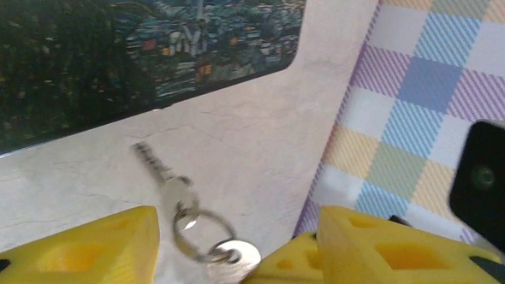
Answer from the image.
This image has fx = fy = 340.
### How far is the key near (178, 197) from my fingertips (meters)?
0.257 m from the fingertips.

